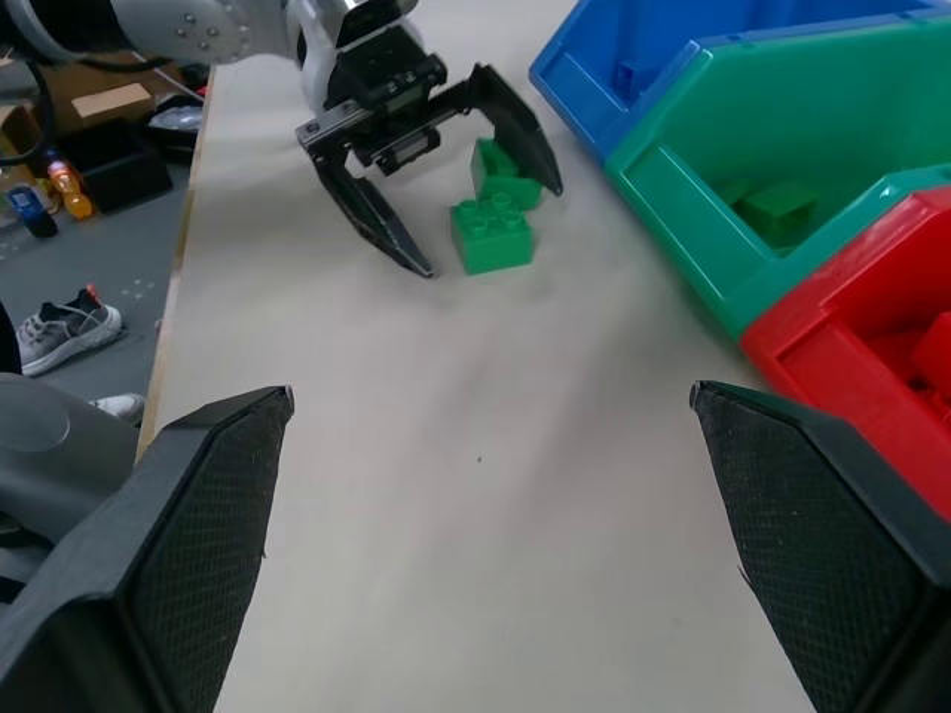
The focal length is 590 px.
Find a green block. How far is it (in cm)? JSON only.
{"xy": [491, 229], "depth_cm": 26.3}
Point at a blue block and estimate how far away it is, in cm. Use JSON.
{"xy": [618, 52], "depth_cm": 34.1}
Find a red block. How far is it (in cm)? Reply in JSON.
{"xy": [853, 345], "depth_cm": 17.4}
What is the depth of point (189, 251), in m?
0.285
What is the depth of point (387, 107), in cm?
26.5
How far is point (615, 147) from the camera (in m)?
0.270
